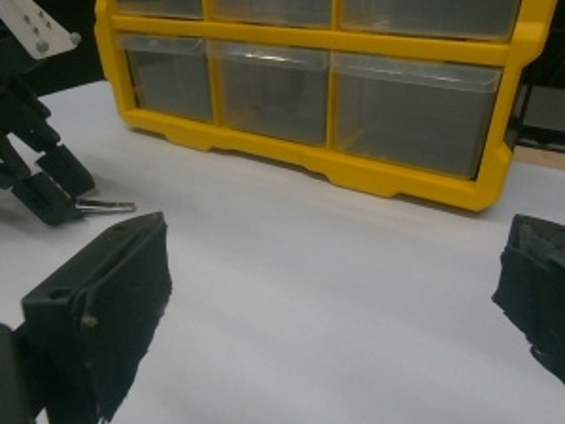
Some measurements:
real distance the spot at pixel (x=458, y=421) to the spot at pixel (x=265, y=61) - 279mm.
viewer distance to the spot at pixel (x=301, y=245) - 279mm.
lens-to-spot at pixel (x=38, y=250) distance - 280mm.
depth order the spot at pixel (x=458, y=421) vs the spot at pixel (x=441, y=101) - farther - The spot at pixel (x=441, y=101).
